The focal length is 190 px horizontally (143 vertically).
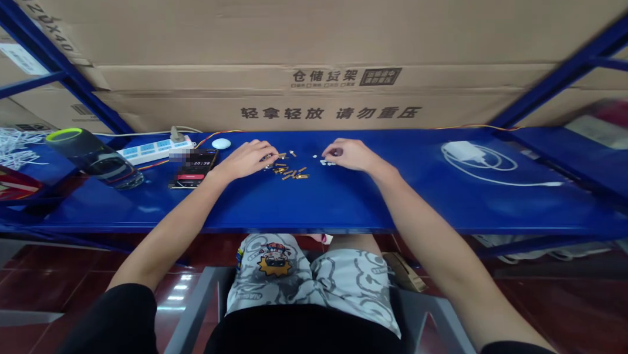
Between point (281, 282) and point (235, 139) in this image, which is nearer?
point (281, 282)

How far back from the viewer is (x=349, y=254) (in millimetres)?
549

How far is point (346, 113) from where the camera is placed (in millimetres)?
535

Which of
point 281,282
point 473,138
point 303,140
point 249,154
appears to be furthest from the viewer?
point 473,138

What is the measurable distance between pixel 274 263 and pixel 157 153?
49.0 cm

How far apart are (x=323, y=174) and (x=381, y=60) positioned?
336mm

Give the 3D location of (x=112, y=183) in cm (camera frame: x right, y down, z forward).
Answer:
(-47.0, 2.2, 35.1)

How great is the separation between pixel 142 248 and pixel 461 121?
2.859 feet

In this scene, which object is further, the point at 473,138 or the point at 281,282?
the point at 473,138

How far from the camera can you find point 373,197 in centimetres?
51.0

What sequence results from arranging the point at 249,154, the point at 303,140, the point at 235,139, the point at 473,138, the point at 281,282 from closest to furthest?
the point at 249,154, the point at 281,282, the point at 235,139, the point at 303,140, the point at 473,138

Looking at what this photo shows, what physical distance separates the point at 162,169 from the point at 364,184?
1.644 ft

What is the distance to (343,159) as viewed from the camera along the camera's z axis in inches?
16.29

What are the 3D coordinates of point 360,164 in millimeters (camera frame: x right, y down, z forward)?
(88, -34, 393)

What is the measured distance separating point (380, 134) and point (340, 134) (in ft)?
0.421

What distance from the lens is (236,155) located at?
359 mm

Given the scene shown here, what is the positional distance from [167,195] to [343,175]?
1.468 feet

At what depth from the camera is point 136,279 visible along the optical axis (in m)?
0.220

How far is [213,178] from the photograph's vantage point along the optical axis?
0.321m

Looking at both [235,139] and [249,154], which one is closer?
[249,154]

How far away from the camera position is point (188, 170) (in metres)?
0.406

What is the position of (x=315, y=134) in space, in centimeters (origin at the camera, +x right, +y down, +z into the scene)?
(0.3, -18.5, 61.4)

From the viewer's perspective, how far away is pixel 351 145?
40.3 cm
